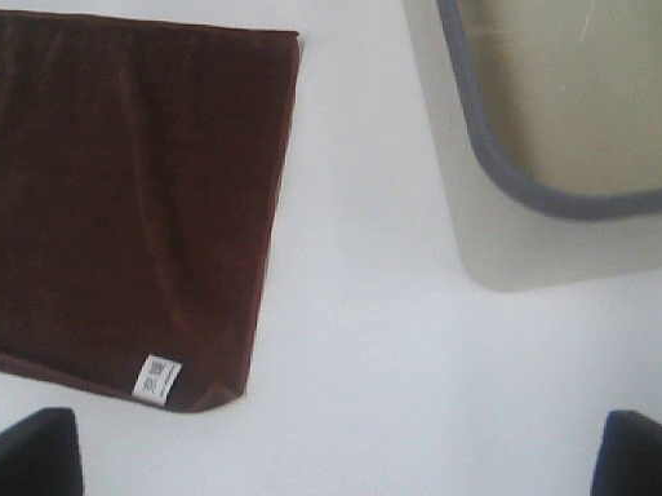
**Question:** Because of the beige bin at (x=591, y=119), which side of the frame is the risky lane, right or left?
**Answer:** right

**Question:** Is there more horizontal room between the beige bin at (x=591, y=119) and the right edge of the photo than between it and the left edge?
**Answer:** no

